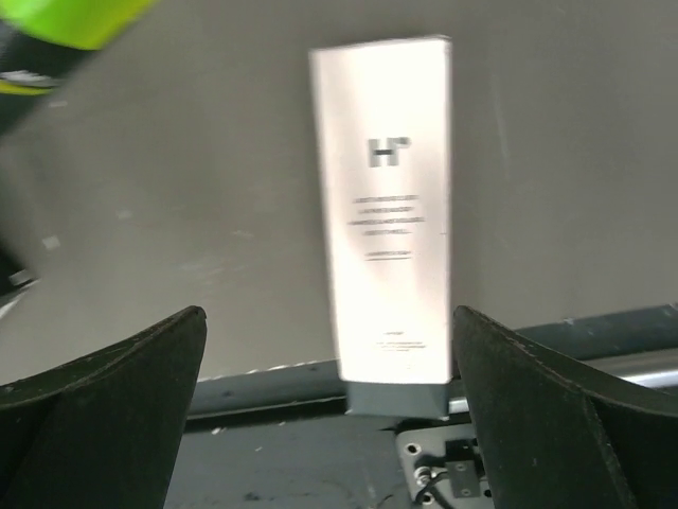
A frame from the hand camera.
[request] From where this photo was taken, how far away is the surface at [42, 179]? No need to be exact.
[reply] 26 cm
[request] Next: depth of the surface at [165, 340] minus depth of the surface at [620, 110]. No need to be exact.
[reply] -8 cm
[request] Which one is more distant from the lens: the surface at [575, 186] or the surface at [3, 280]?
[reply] the surface at [3, 280]
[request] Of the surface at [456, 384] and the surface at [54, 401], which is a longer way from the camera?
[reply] the surface at [456, 384]
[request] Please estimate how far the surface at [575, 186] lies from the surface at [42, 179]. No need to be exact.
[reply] 31 cm
